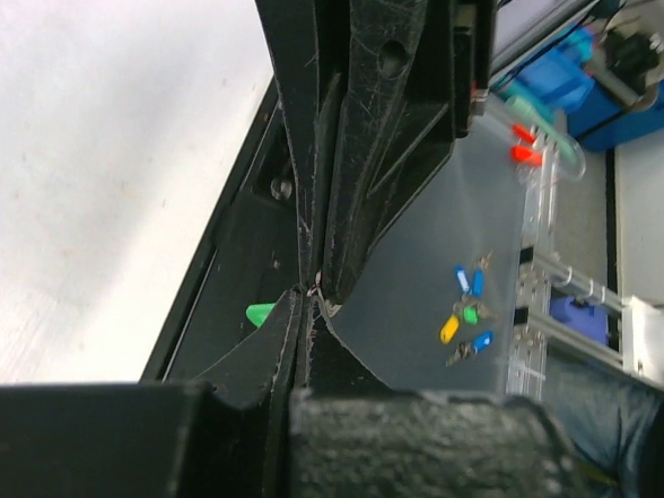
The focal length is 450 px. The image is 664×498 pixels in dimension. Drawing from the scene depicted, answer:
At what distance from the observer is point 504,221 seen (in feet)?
2.706

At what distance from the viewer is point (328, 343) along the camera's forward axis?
9.8cm

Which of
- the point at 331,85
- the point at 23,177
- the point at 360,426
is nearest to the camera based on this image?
the point at 360,426

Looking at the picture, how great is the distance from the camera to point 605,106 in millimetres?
1676

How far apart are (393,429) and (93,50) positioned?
0.636 m

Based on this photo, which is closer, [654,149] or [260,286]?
[260,286]

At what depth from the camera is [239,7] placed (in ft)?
2.154

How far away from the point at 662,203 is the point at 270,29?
271.9 centimetres

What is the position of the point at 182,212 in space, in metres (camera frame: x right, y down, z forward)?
(-0.183, -0.044, 0.537)

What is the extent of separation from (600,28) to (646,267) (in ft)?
4.778

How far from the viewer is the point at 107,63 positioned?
0.537 m

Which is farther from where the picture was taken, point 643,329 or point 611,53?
point 611,53

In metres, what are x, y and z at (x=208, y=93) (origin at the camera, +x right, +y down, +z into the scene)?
(-0.167, -0.210, 0.594)

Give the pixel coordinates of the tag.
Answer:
(259, 312)

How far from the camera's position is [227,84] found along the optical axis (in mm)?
612

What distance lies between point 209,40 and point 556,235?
716 mm

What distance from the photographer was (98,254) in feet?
1.570

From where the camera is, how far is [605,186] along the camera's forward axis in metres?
2.567
